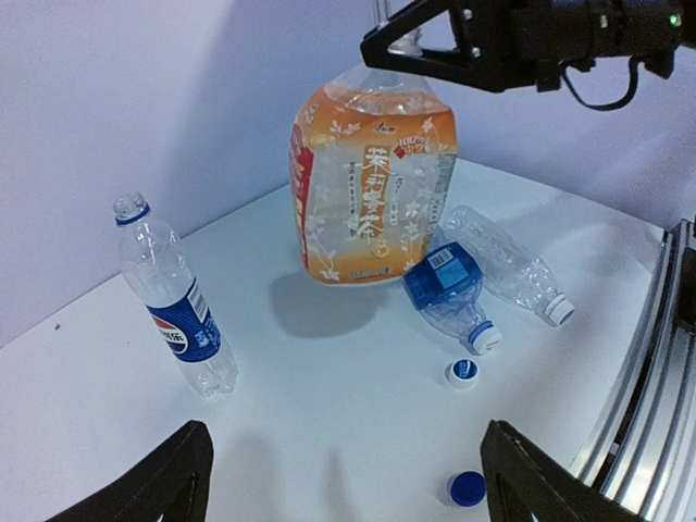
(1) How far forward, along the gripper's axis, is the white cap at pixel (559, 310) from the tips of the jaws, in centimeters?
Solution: It's 25.5 centimeters.
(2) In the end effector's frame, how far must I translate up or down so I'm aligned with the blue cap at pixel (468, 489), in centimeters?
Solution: The TCP, moving up or down in the end effector's frame to center on the blue cap at pixel (468, 489), needs to go 19.7 centimeters down.
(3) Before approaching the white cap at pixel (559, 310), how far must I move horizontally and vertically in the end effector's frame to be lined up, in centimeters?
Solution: The sideways and vertical offset from the gripper's axis to the white cap at pixel (559, 310) is 24.6 centimeters to the right and 12.9 centimeters down.
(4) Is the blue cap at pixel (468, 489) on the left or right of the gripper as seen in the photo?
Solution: It's right for the blue cap at pixel (468, 489).
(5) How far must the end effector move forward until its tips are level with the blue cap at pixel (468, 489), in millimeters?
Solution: Roughly 88 millimeters.
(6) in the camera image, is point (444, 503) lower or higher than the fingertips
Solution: Point (444, 503) is lower in the camera image.
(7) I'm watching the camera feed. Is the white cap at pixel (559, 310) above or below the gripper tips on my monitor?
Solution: In the image, the white cap at pixel (559, 310) is above the gripper tips.
